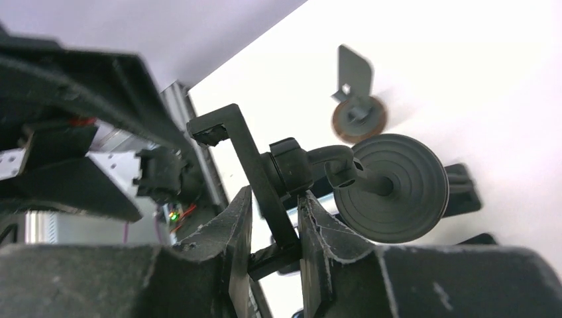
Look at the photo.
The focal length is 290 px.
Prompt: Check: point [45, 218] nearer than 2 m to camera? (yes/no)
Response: Yes.

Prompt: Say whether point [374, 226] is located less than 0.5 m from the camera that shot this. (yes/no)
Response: Yes.

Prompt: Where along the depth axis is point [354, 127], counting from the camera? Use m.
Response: 0.488

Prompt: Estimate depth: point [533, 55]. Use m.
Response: 0.420

